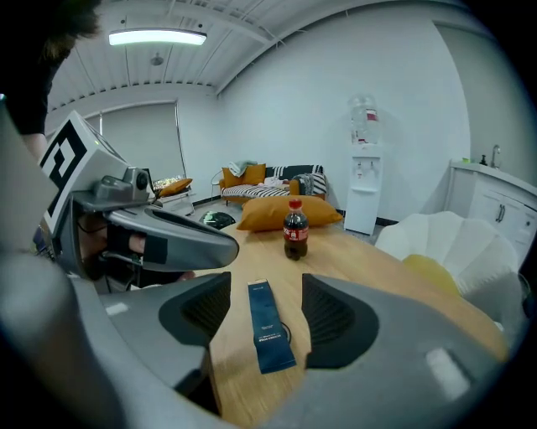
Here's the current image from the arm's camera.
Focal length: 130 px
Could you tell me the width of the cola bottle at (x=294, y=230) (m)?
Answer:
Around 0.058 metres, I'd say.
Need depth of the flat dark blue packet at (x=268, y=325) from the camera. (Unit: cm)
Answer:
Its depth is about 14.6 centimetres.
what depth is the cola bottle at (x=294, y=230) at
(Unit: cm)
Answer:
About 27.5 centimetres.
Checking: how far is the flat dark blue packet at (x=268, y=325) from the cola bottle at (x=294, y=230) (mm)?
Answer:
Straight line: 189 millimetres.
